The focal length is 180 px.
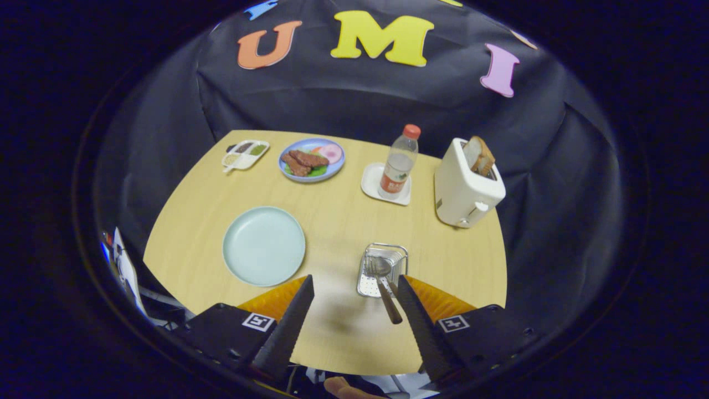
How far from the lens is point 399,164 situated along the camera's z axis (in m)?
0.35

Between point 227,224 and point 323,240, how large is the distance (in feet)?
0.90

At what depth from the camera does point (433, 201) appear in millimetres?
474

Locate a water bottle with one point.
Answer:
(399, 162)

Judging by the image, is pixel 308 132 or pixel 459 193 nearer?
pixel 459 193

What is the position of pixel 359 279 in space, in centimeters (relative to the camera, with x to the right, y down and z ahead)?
(-0.1, 16.0, 30.5)

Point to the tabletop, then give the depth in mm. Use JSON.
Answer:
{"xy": [333, 221], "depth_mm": 417}

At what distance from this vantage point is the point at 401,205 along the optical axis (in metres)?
0.46

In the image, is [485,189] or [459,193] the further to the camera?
[459,193]

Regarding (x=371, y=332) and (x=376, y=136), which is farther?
(x=376, y=136)

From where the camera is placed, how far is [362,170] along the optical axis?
53.0 cm

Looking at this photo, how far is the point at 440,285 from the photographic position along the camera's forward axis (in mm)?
328

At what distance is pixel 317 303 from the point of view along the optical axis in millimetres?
293

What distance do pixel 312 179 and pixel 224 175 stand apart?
0.34 meters

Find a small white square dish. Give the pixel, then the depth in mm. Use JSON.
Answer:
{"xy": [370, 185], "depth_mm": 485}

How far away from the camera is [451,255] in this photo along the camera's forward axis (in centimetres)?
37.5

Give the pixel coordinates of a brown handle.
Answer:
(389, 302)

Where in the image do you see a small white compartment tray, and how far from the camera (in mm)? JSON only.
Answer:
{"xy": [245, 154], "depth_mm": 525}

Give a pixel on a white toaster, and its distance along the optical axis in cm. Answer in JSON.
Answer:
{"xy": [468, 185], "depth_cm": 30.9}

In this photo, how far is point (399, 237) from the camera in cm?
40.2

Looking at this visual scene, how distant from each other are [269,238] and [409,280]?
0.34 m

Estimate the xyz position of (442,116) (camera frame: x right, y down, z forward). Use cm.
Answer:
(32.2, -39.0, 55.6)

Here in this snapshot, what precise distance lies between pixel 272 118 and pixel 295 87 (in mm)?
223
